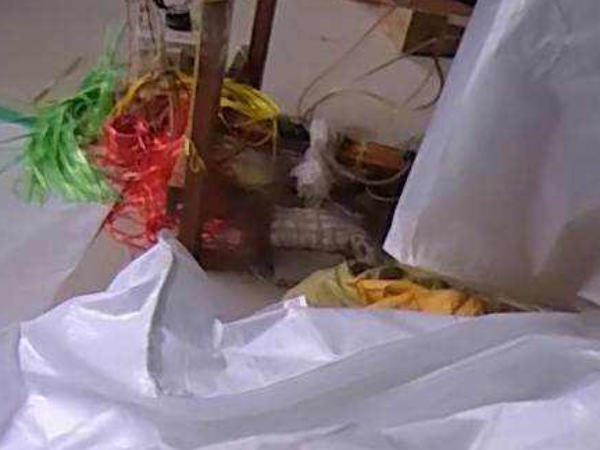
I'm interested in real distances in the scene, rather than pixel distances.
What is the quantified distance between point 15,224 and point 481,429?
143.9 cm

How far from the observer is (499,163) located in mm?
1211

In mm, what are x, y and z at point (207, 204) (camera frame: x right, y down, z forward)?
(-251, -54, 2074)

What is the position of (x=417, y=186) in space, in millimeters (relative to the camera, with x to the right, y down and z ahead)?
(183, -60, 1272)

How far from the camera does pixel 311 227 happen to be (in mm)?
1844

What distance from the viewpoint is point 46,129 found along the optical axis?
1.987m

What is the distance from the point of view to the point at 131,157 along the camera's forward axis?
76.51 inches

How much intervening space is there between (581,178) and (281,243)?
0.769 meters

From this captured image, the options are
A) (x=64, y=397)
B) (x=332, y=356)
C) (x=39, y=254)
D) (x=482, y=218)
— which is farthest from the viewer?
(x=39, y=254)

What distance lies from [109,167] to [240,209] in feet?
1.169

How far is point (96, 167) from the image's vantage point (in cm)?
188.8

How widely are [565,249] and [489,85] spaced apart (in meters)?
0.282

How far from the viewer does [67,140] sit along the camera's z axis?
6.397 feet

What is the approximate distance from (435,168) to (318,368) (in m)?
0.579

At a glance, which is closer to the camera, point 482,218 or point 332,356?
point 332,356

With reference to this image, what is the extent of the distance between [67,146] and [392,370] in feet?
4.599

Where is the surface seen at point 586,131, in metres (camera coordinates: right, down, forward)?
(0.404, -0.133, 1.176)

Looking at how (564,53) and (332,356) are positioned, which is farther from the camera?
(564,53)

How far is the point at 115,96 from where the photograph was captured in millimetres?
2047

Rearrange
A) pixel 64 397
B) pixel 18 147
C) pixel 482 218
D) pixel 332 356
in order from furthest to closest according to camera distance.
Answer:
pixel 18 147, pixel 482 218, pixel 64 397, pixel 332 356

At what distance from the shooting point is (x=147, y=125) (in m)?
1.911

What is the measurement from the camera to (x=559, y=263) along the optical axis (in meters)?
1.261

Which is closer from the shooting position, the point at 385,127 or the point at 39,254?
the point at 39,254
